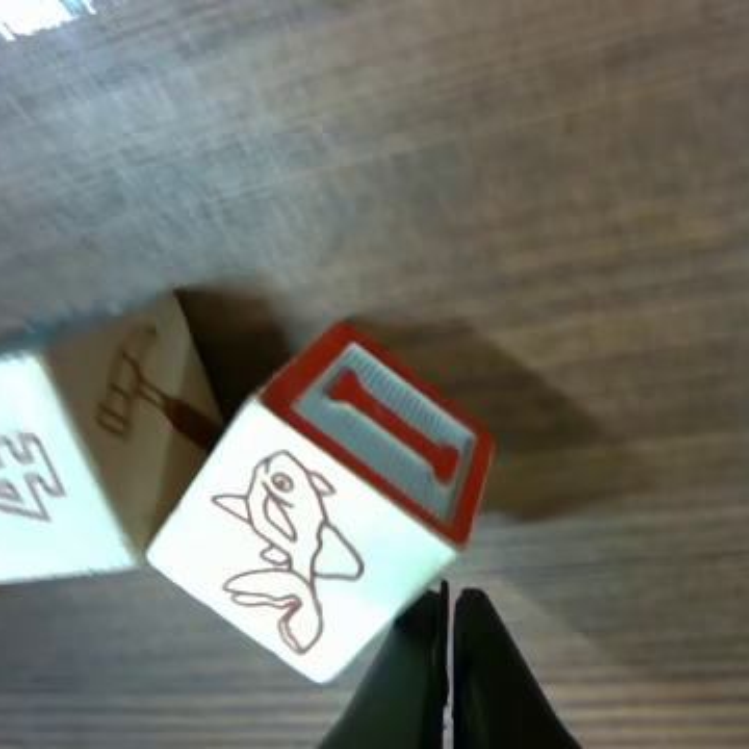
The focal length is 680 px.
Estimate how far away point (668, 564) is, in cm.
10.5
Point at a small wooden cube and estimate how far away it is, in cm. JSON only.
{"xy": [315, 531], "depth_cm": 7.9}
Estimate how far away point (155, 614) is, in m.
0.13
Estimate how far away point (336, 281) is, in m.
0.10
